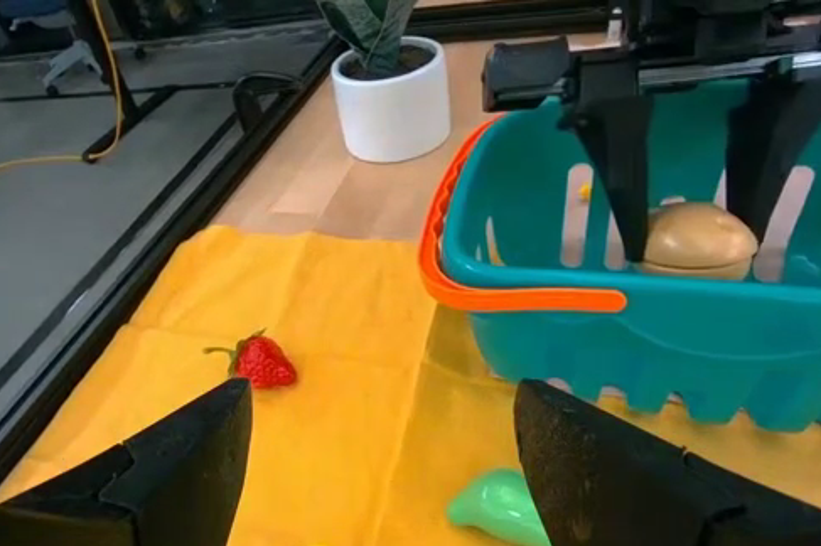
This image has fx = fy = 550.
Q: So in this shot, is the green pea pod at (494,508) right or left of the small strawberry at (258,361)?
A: Right
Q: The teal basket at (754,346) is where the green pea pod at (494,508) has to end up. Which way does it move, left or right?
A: Right
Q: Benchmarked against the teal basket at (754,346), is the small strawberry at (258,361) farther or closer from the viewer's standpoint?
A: Farther
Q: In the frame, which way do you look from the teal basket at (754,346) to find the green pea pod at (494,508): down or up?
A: Down
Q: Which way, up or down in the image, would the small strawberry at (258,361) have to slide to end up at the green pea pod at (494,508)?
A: Down
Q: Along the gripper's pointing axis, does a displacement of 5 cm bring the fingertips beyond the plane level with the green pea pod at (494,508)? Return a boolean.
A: False
